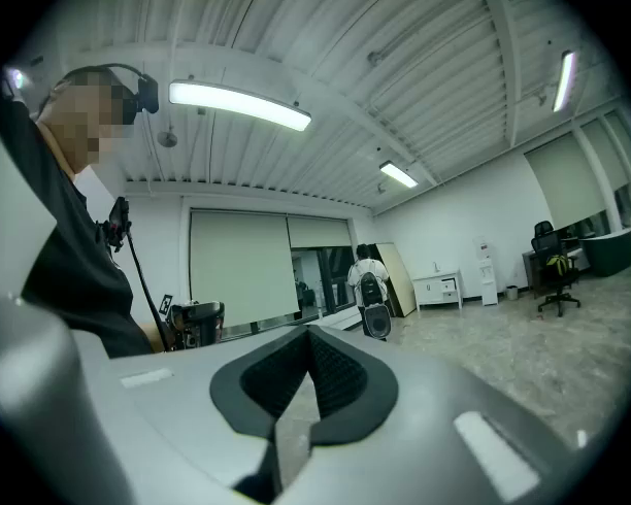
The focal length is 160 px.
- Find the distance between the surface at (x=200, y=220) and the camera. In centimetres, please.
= 217.6
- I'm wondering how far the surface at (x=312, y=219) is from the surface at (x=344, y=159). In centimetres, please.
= 157.0
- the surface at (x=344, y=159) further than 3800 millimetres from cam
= no
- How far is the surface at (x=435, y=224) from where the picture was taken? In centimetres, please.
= 321.9
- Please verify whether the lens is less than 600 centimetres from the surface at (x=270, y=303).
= yes
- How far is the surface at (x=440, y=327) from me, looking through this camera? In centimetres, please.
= 203.1
